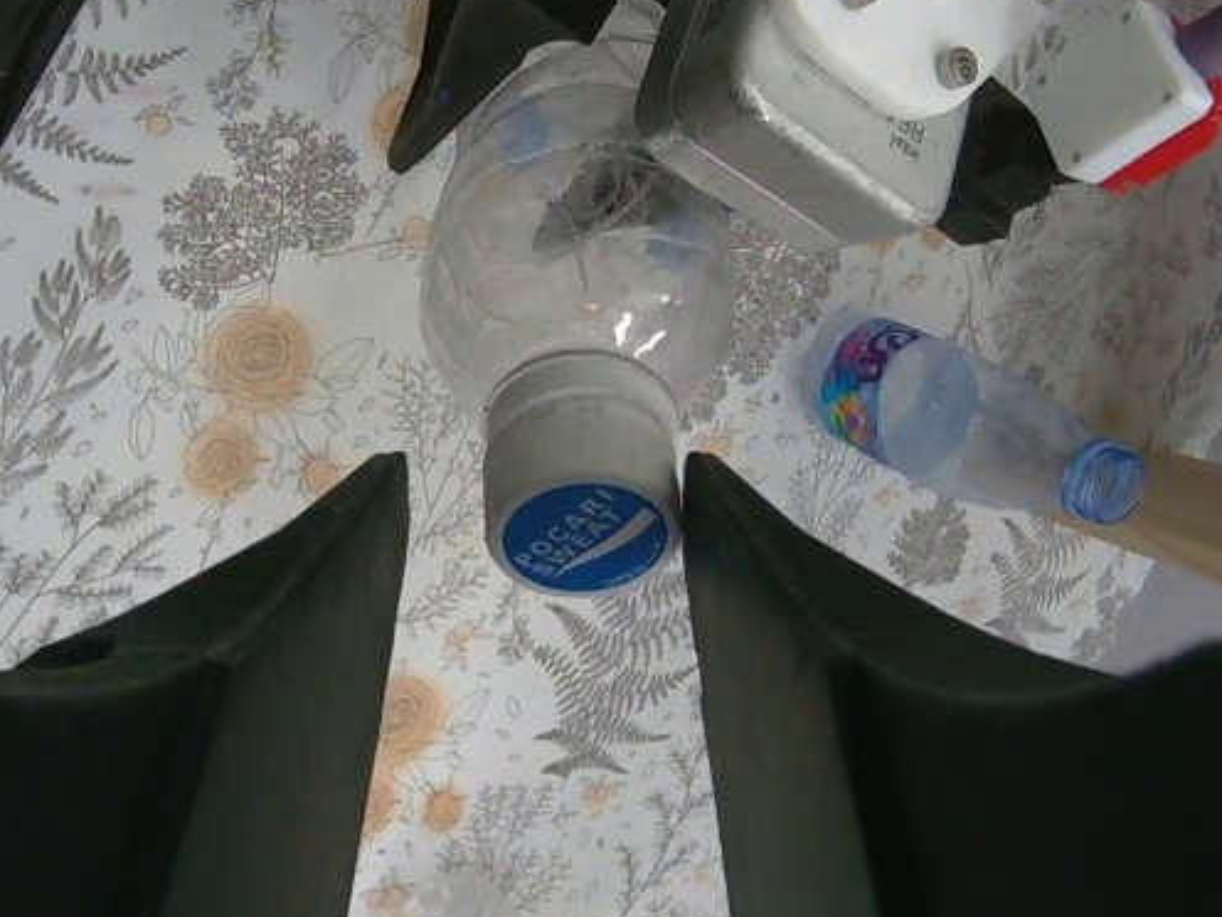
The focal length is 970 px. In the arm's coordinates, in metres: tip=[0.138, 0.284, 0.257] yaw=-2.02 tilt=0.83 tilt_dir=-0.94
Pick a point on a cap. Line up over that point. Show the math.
Cap: at (582, 425)
Spot straight below the gripper: (543, 475)
Gap right in the image ≈ -0.001 m
Gap up in the image ≈ 0.011 m
Image right, in the arm's axes = (cos(yaw), sin(yaw)) = (cos(-2.02), sin(-2.02)) = (-0.434, -0.901)
Image up, in the arm's axes = (-sin(yaw), cos(yaw)) = (0.901, -0.434)
Move = gap right × image right + gap up × image up = -0.001 × (-0.434, -0.901) + 0.011 × (0.901, -0.434) = (0.010, -0.004) m
Target = tip + move = (0.138, 0.284) + (0.010, -0.004) = (0.148, 0.280) m
Length of the move = √(0.010² + (-0.004)²) = 0.011 m
Lined up before the move (within 0.02 m)? 0.011 < 0.02, so yes
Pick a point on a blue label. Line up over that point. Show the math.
Blue label: at (582, 538)
Spot straight below the gripper: (543, 475)
Gap right in the image ≈ -0.001 m
Gap up in the image ≈ -0.006 m
Image right, in the arm's axes = (cos(yaw), sin(yaw)) = (cos(-2.02), sin(-2.02)) = (-0.434, -0.901)
Image up, in the arm's axes = (-sin(yaw), cos(yaw)) = (0.901, -0.434)
Move = gap right × image right + gap up × image up = -0.001 × (-0.434, -0.901) + (-0.006) × (0.901, -0.434) = (-0.005, 0.004) m
Target = tip + move = (0.138, 0.284) + (-0.005, 0.004) = (0.133, 0.288) m
Length of the move = √((-0.005)² + 0.004²) = 0.006 m
Lined up before the move (within 0.02 m)? 0.006 < 0.02, so yes
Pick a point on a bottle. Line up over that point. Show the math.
Bottle: at (927, 407)
Spot straight below the gripper: (543, 475)
Gap right in the image ≈ 0.254 m
Gap up in the image ≈ -0.045 m (measured parallel to the ground, though from here the point appears above the landing spot)
Image right, in the arm's axes = (cos(yaw), sin(yaw)) = (cos(-2.02), sin(-2.02)) = (-0.434, -0.901)
Image up, in the arm's axes = (-sin(yaw), cos(yaw)) = (0.901, -0.434)
Move = gap right × image right + gap up × image up = 0.254 × (-0.434, -0.901) + (-0.045) × (0.901, -0.434) = (-0.151, -0.209) m
Target = tip + move = (0.138, 0.284) + (-0.151, -0.209) = (-0.013, 0.075) m
Length of the move = √((-0.151)² + (-0.209)²) = 0.258 m
Lined up before the move (within 0.02 m)? 0.258 ≥ 0.02, so no
